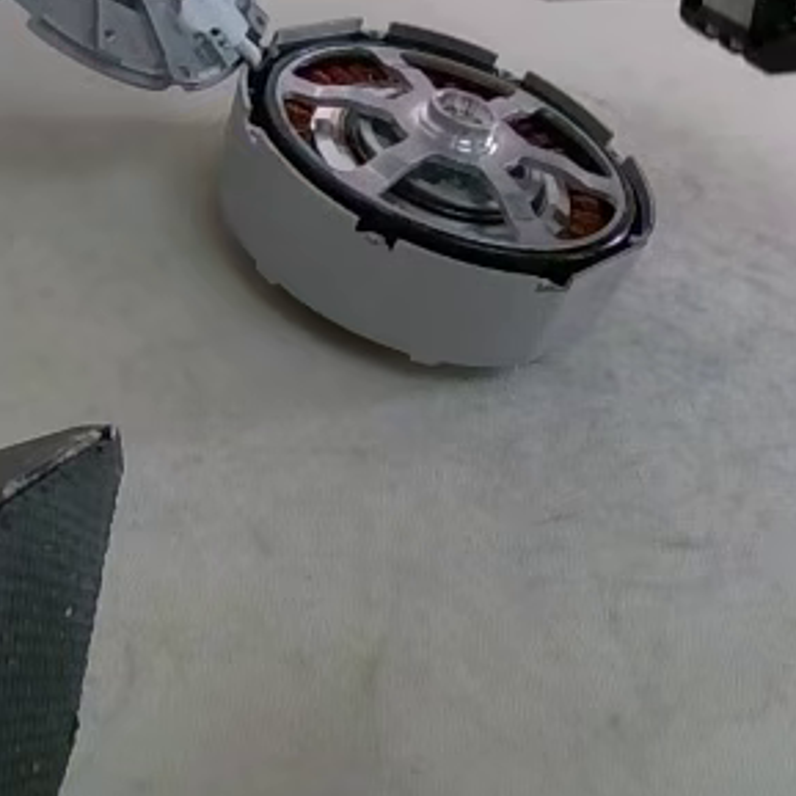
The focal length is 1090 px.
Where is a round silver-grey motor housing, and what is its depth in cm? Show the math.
Pixel: (436, 202)
Endpoints: (238, 96), (614, 293)
Apparent size = √((614 − 238)² + (293 − 96)²) = 424 px
Real size ≈ 8.5 cm
Distance from the camera = focal length × real size ÷ apparent size = 1090 × 8.5 ÷ 424 = 21.9 cm
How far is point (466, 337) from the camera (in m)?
0.208
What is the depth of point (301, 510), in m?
0.172
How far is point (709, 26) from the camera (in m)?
0.224
